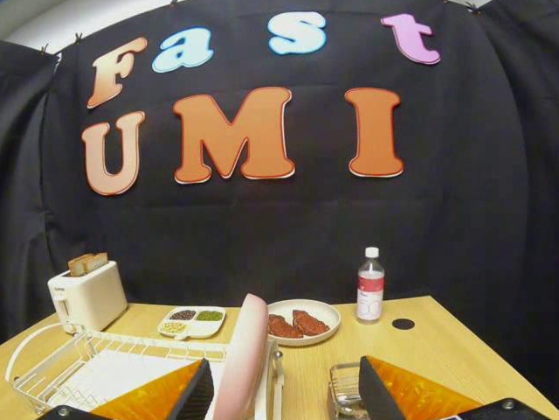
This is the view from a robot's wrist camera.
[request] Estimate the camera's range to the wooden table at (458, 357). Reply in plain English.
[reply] The wooden table at (458, 357) appears at a camera distance of 37.0 cm.
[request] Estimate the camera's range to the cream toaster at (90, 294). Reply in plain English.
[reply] The cream toaster at (90, 294) appears at a camera distance of 53.5 cm.
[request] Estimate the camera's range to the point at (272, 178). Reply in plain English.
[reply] The point at (272, 178) appears at a camera distance of 77.9 cm.
